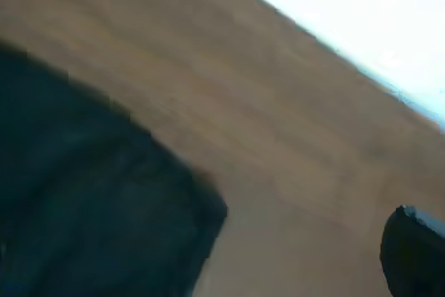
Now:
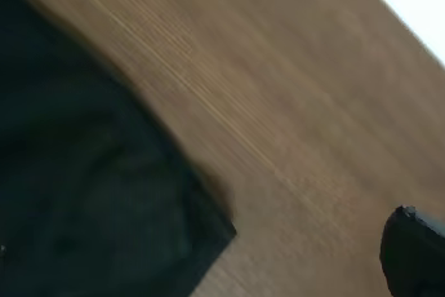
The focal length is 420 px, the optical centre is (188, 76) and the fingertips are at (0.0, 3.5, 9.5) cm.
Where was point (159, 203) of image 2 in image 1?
[166, 197]
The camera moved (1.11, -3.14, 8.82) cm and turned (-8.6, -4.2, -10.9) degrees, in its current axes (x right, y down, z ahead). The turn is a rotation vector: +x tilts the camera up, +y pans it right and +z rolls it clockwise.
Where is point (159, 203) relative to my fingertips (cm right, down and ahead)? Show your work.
In image 1: (166, 197)
Lens distortion: small
Corrected for the turn = (166, 197) rotated by (8.6, 4.2, 10.9) degrees = (181, 128)
Parallax in y = 128 - 203 = -75 px
Pixels from centre = 128 - 76 = 52 px
Depth = (focal length · move down - pixels from centre · move ahead) / parallax = (420 · (-3.14) - 52 · 8.82) / (-75) = (-1318.8 - 458.64) / (-75) = -1777.44 / (-75) = 23.7 cm
Right of the camera = (x - centre x) · depth / focal length = (159 - 188) · 23.7 / 420 = -1.6 cm
Down from the camera = (y - centre y) · depth / focal length = (203 - 76) · 23.7 / 420 = 7.2 cm
Offset = (right, down, depth) - fingertips = (-1.6, 7.2, 23.7) - (0.0, 3.5, 9.5) = (-1.6, 3.7, 14.2) cm
Between the fingers? no
